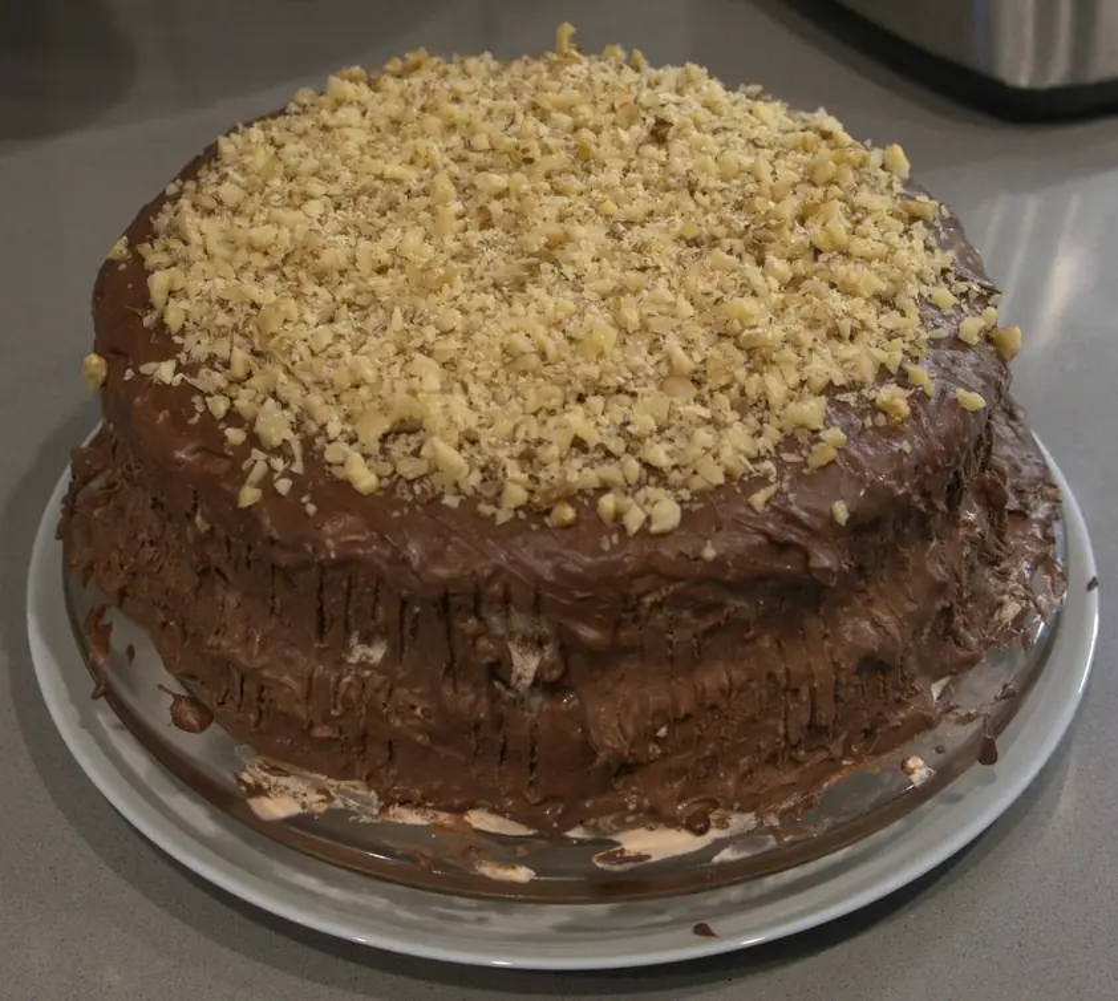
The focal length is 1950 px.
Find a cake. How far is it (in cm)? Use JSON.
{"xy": [554, 440], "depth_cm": 51.2}
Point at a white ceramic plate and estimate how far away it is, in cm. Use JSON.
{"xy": [522, 919], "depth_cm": 51.6}
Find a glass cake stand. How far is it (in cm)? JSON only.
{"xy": [523, 851], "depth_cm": 52.0}
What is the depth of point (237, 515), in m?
0.51
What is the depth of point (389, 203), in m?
0.60
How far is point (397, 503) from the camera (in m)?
0.50
